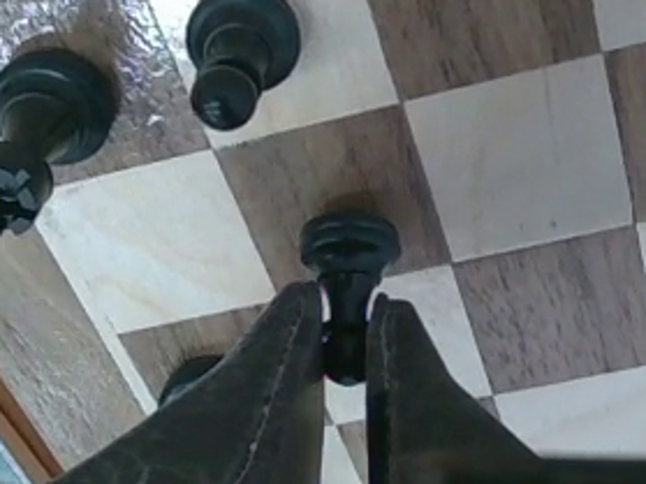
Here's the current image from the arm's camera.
In this image, the depth of the surface at (21, 478) is roughly 22.4 cm.
The distance between the camera and the surface at (191, 172) comes out to 15.5 cm.
The surface at (248, 156) has a depth from the camera of 15.2 cm.
